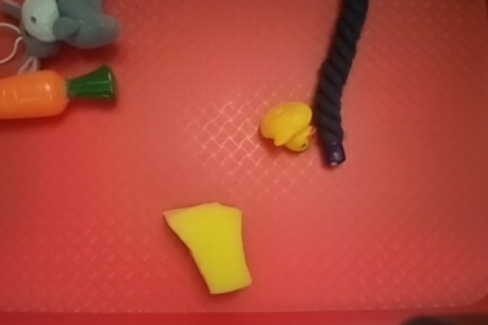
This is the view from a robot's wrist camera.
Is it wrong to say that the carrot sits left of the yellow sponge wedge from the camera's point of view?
no
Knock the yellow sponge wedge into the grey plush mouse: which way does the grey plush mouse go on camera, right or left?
left
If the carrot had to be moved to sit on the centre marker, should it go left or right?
right
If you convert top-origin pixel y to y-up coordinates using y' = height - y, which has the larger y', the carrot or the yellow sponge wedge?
the carrot
